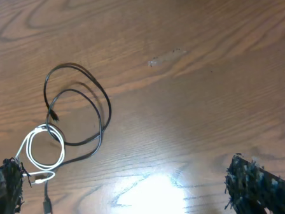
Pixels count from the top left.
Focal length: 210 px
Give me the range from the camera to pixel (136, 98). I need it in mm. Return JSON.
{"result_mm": 452}

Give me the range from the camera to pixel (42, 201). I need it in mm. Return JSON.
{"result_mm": 476}

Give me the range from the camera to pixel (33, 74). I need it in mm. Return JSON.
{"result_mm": 478}

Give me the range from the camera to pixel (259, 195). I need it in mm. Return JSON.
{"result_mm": 79}

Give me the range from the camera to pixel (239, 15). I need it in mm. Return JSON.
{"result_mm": 430}

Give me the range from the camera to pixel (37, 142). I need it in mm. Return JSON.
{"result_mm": 477}

